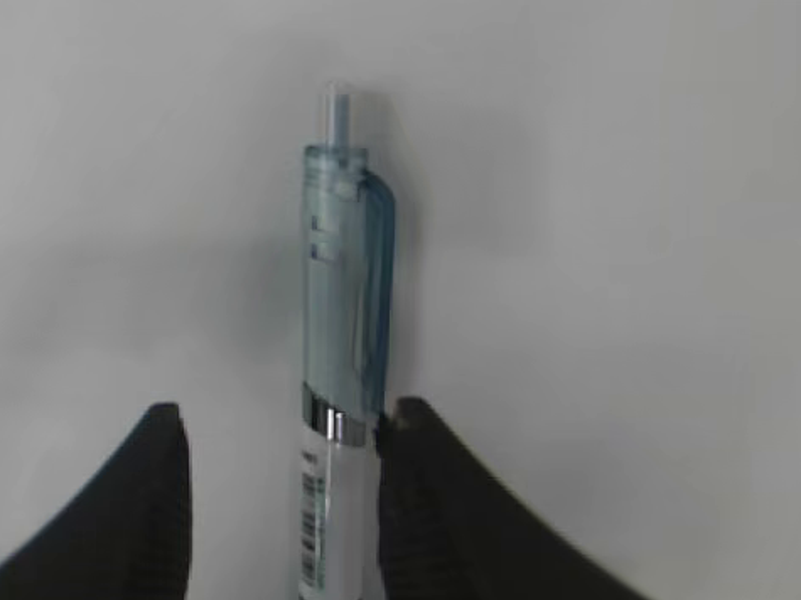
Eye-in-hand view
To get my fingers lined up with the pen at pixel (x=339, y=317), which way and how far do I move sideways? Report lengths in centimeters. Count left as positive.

-1.1

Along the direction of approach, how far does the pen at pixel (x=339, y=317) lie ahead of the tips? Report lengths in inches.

1.0

